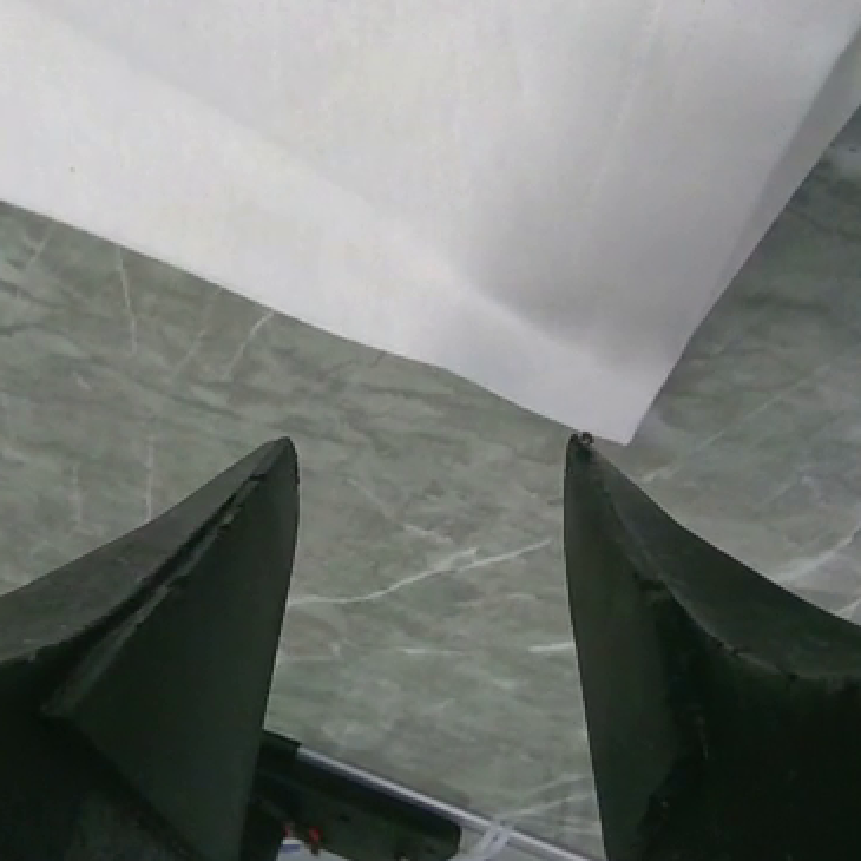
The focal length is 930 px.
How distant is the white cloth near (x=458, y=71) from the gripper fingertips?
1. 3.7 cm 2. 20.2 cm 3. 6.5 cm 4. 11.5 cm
3
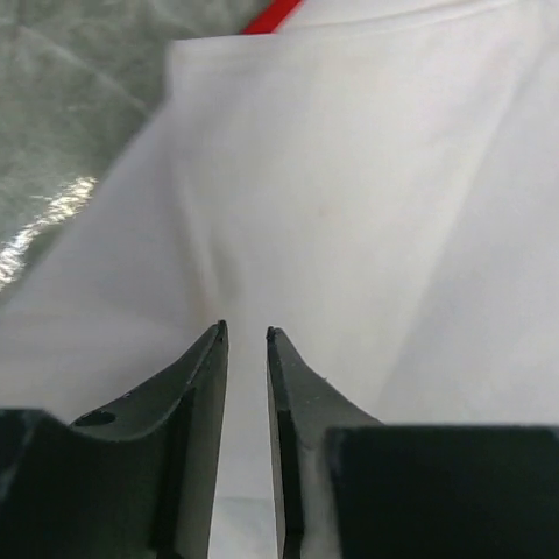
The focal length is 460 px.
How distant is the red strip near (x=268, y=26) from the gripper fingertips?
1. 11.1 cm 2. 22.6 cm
1
